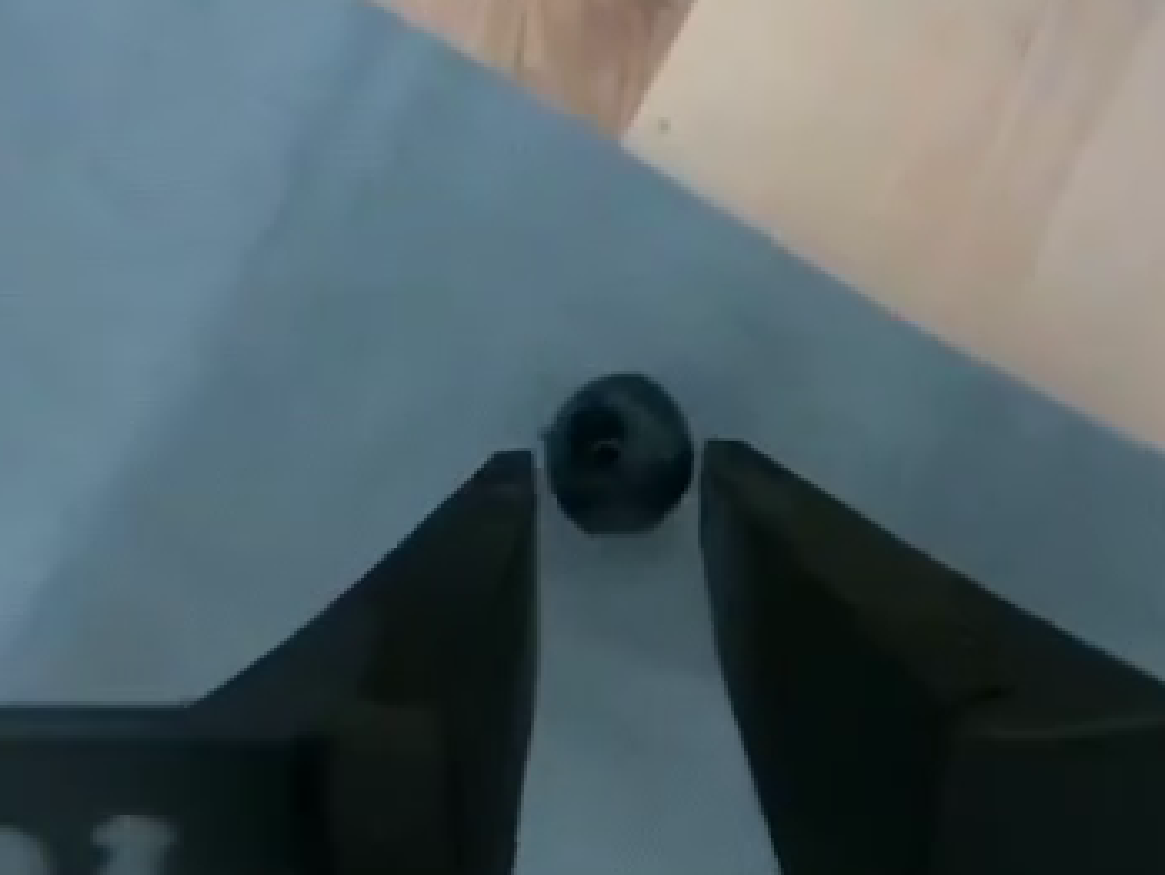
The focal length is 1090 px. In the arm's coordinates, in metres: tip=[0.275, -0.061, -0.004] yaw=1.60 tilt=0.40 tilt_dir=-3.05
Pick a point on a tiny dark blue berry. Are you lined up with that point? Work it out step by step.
Tiny dark blue berry: pixel (609, 445)
Going straight down, the gripper lands at: (614, 491)
Offset right in the image ≈ -0.001 m
Offset up in the image ≈ 0.004 m
Image right, in the arm's axes = (cos(yaw), sin(yaw)) = (cos(1.60), sin(1.60)) = (-0.029, 1.000)
Image up, in the arm's axes = (-sin(yaw), cos(yaw)) = (-1.000, -0.029)
Move = offset right × image right + offset up × image up = -0.001 × (-0.029, 1.000) + 0.004 × (-1.000, -0.029) = (-0.004, -0.001) m
Goal = tip + move = (0.275, -0.061) + (-0.004, -0.001) = (0.271, -0.062) m
Distance to move = √((-0.004)² + (-0.001)²) = 0.004 m
Lined up (within 0.02 m)? 0.004 < 0.02, so yes
